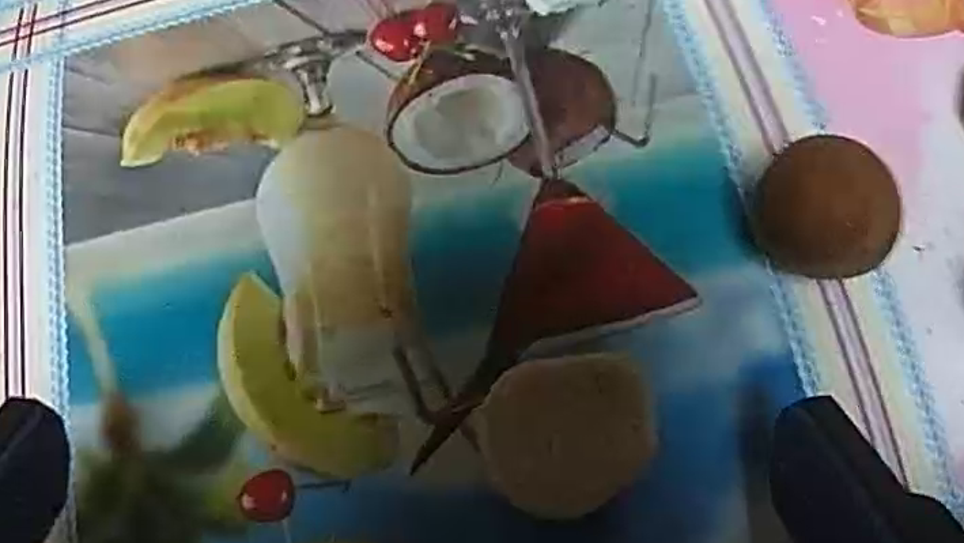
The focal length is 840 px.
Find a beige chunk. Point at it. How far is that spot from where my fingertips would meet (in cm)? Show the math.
Where the fingertips would meet: at (413, 388), depth ≈ 13.1 cm
Beige chunk: at (563, 425), depth ≈ 11.6 cm
Ahead = object depth − fingertip depth = 11.6 − 13.1 = -1.5 cm
Right of the fingertips ≈ 2.2 cm
Down from the fingertips ≈ 0.2 cm
Straight-line distance = √(ahead² + right² + down²) = √((-1.5)² + 2.2² + 0.2²) = 2.7 cm
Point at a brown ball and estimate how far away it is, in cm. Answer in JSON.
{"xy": [828, 198], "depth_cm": 11.1}
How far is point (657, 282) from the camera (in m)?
0.129
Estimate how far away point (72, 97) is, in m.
0.159
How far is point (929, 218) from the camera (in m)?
0.127
